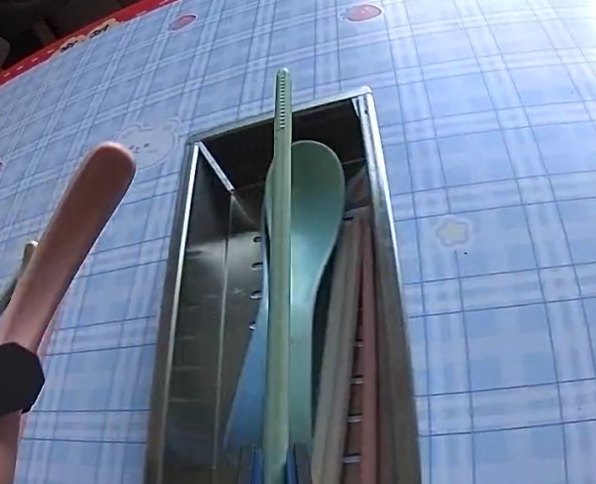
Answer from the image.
**Question:** Now determine: the box located at (181, 305) or the pink spoon located at (55, 271), which is farther from the camera?
**Answer:** The box is more distant.

**Question:** How far is the pink spoon located at (55, 271) from the box located at (181, 305)?
**Answer:** Straight line: 7.6 cm.

**Question:** What's the camera depth reading for the green chopstick located at (278, 305)?
**Answer:** The camera is 13.7 cm from the green chopstick located at (278, 305).

**Question:** distance camera the point at (100, 449)
**Answer:** About 22.1 cm from the camera.

**Question:** Can you estimate how far the green chopstick located at (278, 305) is from the point at (498, 340)?
**Answer:** ~10.3 cm

**Question:** Which sits closer to the camera, the point at (220, 25) or the point at (545, 321), in this frame?
**Answer:** The nearer one is the point at (545, 321).

